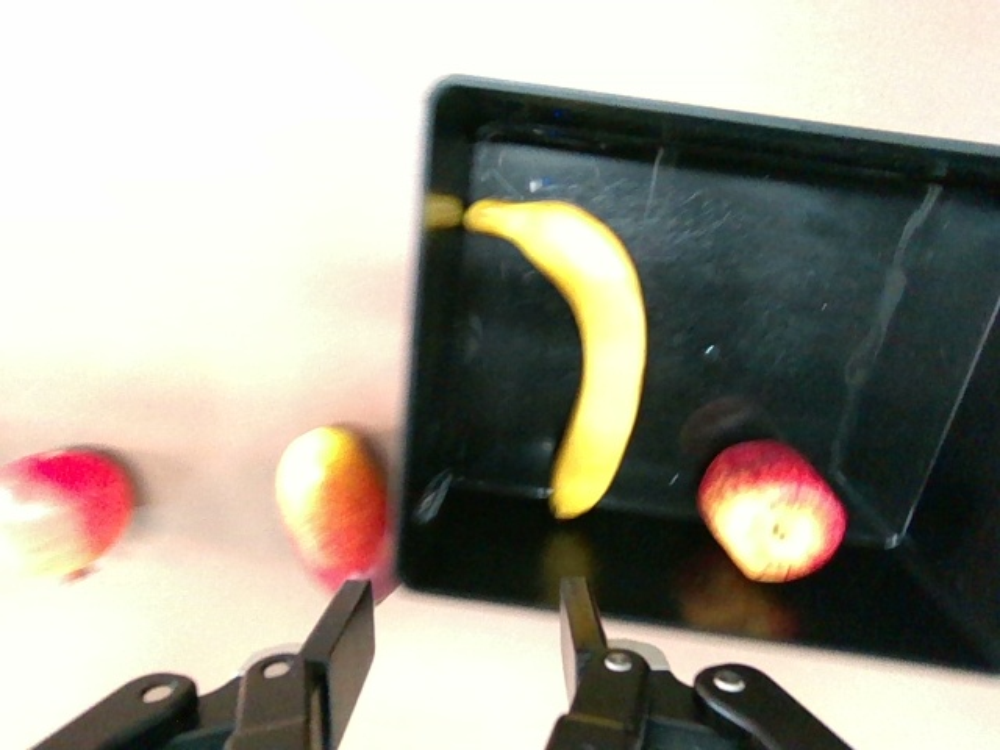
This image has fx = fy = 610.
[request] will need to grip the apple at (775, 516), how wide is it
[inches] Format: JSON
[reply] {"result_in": 2.6}
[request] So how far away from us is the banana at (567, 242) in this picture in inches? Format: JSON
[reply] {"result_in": 12.3}
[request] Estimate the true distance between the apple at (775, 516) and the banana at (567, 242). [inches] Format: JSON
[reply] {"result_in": 7.2}
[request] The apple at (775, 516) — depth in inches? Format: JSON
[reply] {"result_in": 12.7}
